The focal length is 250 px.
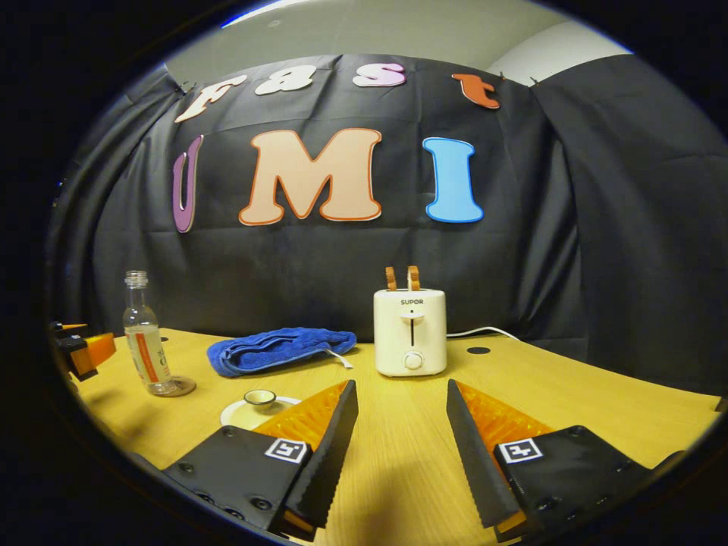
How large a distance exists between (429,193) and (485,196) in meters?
0.17

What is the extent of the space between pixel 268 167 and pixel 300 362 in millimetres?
584

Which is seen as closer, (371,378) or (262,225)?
(371,378)

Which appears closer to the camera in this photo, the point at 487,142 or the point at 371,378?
the point at 371,378

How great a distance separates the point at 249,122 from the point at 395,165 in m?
0.54

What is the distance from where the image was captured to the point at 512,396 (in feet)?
0.85

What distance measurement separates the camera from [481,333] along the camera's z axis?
632mm

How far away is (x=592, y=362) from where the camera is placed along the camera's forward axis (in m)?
0.44

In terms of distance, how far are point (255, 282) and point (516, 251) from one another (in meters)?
0.74

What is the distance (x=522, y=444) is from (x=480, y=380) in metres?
0.35

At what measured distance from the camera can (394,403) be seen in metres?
0.30

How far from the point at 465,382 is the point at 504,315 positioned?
36.0 cm

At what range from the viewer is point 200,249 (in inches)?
23.39

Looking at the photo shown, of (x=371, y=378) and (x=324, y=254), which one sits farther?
(x=324, y=254)

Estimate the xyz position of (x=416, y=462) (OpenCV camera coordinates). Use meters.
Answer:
(0.038, 0.203, 0.160)

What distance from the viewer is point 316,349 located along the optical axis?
0.50 meters

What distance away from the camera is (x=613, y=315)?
38.5cm

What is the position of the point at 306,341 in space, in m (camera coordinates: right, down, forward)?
(-0.135, 0.174, 0.527)

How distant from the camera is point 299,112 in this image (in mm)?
615

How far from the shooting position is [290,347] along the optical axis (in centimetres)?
49.6

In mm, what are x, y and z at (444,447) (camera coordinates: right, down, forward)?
(72, 203, 181)
